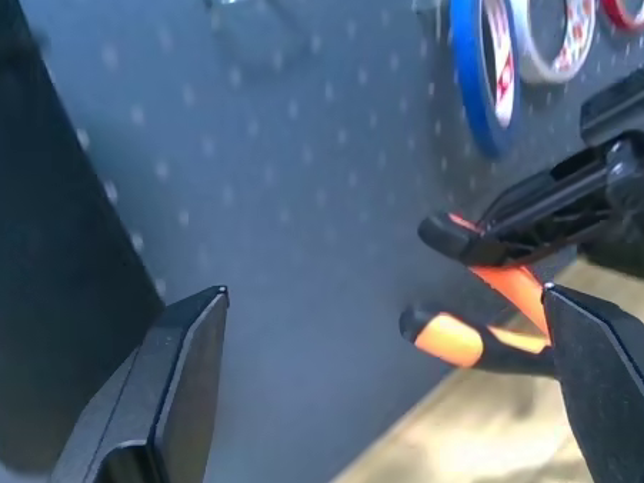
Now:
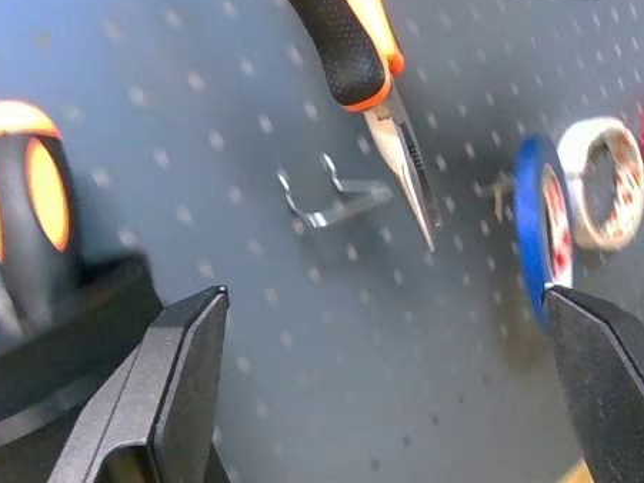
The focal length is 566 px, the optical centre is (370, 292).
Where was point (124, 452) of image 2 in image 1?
on the gripper
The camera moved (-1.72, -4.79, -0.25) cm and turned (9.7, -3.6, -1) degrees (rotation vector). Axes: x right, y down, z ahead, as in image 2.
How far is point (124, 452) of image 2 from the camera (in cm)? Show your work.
In image 1: it moves with the camera, so can't triangulate
Depth by eye ≈ 7.8 cm
